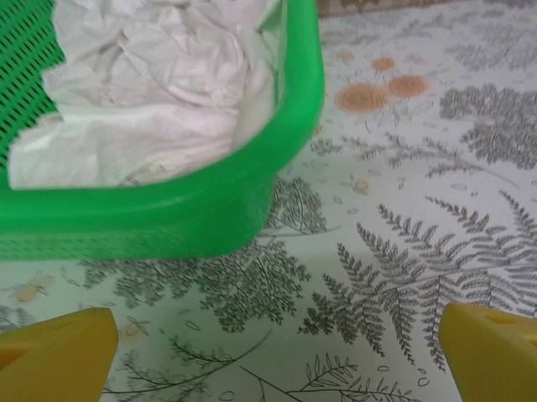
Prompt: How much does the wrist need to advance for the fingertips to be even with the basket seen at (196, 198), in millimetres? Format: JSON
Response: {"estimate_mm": 18}

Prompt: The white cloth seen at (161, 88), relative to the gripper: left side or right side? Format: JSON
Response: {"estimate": "left"}

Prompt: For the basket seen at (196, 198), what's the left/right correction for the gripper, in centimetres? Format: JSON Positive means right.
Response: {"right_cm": -2.4}

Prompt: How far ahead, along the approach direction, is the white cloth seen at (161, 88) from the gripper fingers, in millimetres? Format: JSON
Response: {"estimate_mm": 217}

